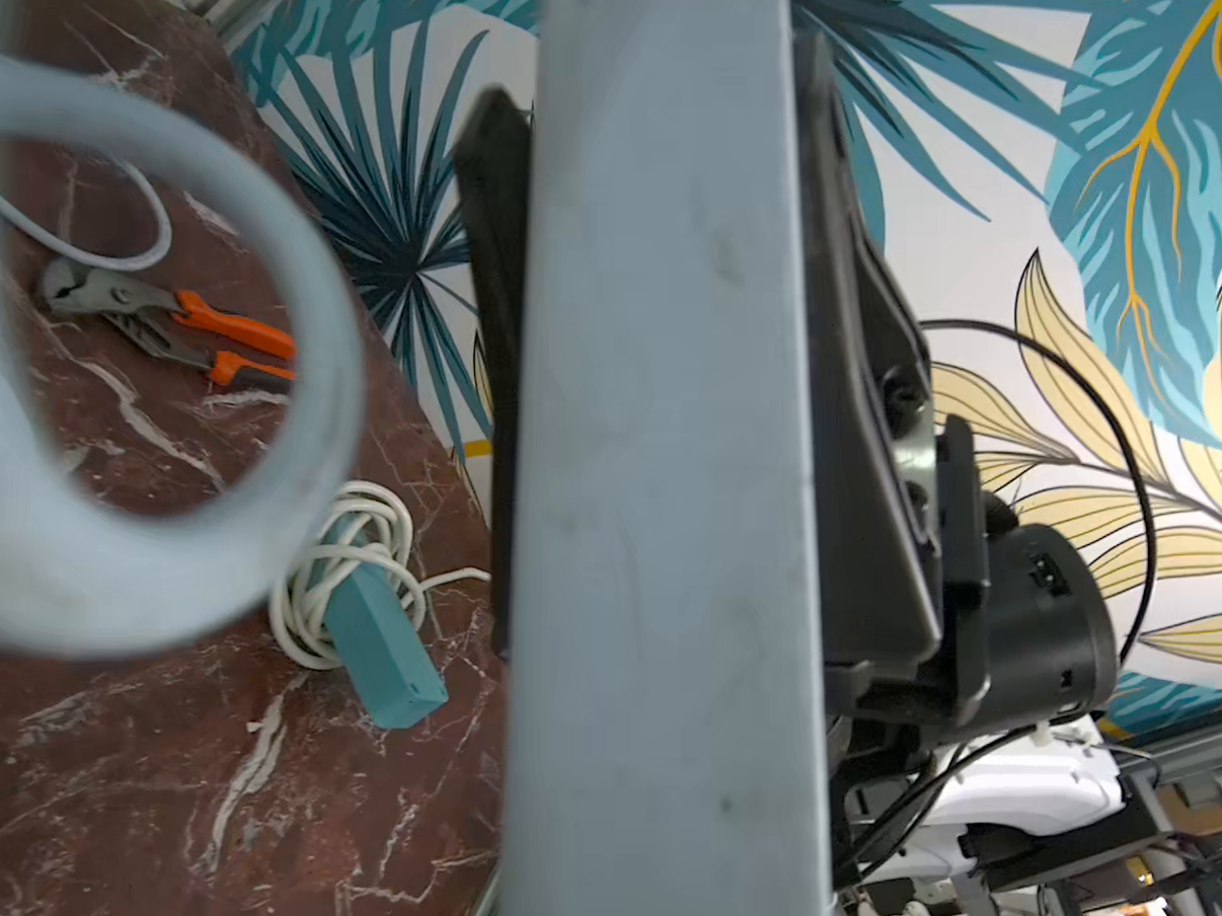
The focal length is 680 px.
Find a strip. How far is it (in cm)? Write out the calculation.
Position in the image: (663, 580)
Edges: (516, 554), (816, 554)
Size in the image = 816 - 516 = 300 px
Actual size ≈ 2.6 cm
Depth = focal length × actual size / size in the image = 680 × 2.6 / 300 = 5.9 cm
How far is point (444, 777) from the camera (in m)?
0.533
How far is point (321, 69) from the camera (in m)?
0.667
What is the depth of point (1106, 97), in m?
0.550
